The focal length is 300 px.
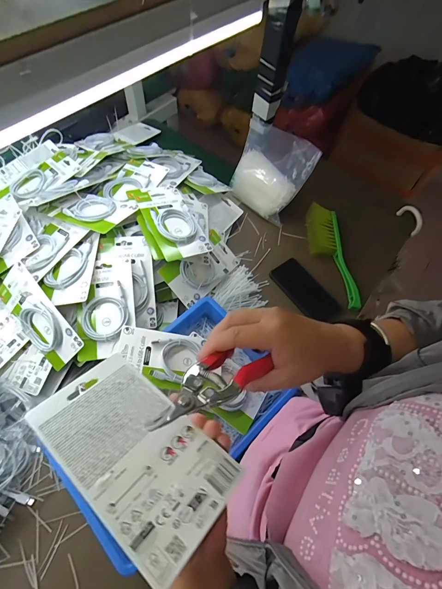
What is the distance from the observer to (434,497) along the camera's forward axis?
182mm

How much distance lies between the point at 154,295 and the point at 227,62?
6.034ft

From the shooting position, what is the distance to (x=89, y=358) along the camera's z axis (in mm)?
508

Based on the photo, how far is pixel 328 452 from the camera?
26.0 cm

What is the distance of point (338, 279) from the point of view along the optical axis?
0.700 m

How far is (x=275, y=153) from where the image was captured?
707 millimetres

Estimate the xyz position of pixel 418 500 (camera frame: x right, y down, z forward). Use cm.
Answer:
(12.3, 12.9, 18.6)

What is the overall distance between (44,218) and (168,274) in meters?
0.276

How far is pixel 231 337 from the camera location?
0.261 meters

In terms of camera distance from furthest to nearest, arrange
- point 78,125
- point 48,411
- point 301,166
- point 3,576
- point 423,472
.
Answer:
point 78,125, point 301,166, point 3,576, point 48,411, point 423,472

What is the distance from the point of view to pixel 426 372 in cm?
23.4

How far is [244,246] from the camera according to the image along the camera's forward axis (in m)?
0.738

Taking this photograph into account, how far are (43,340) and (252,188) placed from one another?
1.863ft

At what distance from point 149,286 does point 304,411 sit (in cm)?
34.8

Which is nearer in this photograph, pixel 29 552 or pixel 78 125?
pixel 29 552

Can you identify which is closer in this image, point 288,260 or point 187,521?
point 187,521

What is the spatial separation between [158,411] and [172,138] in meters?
0.963

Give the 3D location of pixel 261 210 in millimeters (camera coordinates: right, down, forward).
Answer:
(105, -218, 773)

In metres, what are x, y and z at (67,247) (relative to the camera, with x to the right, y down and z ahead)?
(-0.284, -0.087, 0.550)

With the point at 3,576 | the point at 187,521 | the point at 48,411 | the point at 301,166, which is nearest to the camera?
the point at 187,521

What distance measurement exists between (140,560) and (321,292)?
0.590 m

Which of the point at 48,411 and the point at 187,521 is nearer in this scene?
the point at 187,521

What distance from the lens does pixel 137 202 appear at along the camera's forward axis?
0.599 meters
